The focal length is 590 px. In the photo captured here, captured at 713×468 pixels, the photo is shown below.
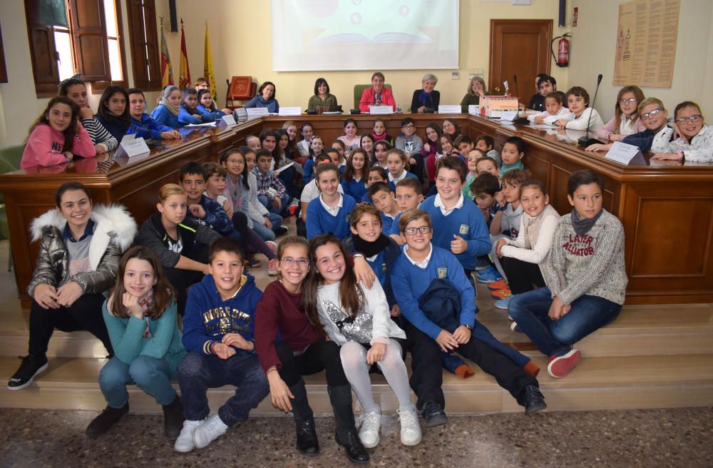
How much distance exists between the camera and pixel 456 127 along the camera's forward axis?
6.34m

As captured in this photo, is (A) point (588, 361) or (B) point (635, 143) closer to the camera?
(A) point (588, 361)

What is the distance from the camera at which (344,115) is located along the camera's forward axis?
6.89 m

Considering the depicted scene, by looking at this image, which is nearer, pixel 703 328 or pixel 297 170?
pixel 703 328

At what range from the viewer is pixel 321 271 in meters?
2.29

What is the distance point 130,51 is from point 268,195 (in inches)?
159

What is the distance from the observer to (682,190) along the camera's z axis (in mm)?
2730

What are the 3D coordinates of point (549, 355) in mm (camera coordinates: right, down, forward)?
(830, 523, 2541)

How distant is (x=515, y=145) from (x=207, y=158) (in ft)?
7.51

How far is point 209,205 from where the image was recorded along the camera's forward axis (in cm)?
351

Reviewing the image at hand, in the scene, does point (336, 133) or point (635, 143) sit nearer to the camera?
point (635, 143)

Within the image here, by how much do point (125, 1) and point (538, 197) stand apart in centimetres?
661

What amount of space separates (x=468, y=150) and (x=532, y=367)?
10.3 feet

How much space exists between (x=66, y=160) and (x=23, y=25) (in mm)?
3191

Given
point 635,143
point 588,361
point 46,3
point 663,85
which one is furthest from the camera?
point 663,85

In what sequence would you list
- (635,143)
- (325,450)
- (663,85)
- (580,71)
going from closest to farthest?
(325,450) < (635,143) < (663,85) < (580,71)

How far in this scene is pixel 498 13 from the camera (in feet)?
29.9

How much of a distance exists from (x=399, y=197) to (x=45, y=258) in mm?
1663

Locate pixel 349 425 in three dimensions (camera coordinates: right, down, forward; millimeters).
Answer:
(-28, 710, 2191)

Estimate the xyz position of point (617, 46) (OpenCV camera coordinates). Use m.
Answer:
(3.36, -2.42, 7.62)

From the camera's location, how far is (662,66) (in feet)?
21.6

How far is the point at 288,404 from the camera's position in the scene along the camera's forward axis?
84.0 inches

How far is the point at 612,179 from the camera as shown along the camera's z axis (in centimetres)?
282
